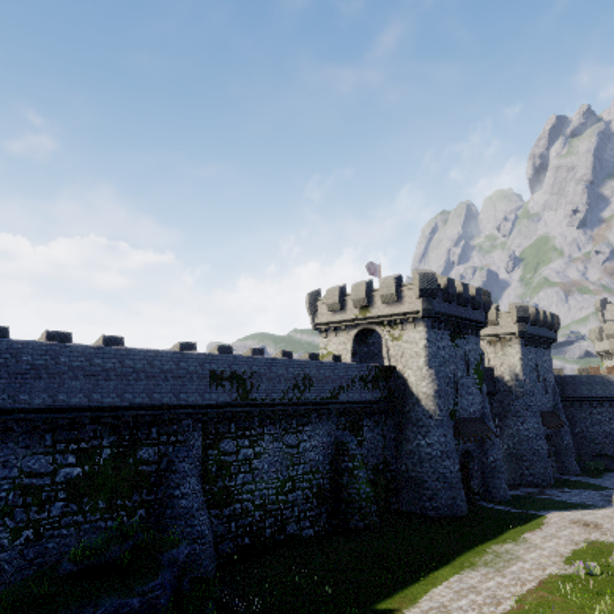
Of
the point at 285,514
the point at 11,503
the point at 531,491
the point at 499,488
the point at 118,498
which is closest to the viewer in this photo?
the point at 11,503

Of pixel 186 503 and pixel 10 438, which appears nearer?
pixel 10 438

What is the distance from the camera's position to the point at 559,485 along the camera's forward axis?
49.8m

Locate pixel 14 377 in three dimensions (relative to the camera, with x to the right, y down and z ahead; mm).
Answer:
(-10993, 2684, 17534)

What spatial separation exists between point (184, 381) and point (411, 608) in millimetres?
13192

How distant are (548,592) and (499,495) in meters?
21.4

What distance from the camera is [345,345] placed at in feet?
139

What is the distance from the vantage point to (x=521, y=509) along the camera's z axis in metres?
38.9

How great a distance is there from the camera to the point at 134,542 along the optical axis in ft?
56.7

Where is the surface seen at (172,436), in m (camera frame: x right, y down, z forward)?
(-6.52, 6.28, 23.31)

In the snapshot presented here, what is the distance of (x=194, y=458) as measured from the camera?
932 inches

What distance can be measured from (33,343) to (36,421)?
2.98 metres

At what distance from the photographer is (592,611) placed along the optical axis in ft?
62.8

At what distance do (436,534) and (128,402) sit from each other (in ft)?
65.1

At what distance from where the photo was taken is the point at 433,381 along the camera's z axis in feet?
123

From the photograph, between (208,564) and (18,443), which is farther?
(208,564)

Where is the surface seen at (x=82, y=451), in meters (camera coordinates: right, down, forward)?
(-9.36, 6.04, 19.73)

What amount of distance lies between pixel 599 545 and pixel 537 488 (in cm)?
1996

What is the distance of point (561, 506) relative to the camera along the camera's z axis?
39997mm

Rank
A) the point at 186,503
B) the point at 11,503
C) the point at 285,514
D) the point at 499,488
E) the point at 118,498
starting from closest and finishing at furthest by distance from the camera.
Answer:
the point at 11,503, the point at 118,498, the point at 186,503, the point at 285,514, the point at 499,488

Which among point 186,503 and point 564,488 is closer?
point 186,503

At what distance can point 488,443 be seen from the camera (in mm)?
42896

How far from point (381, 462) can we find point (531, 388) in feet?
75.7
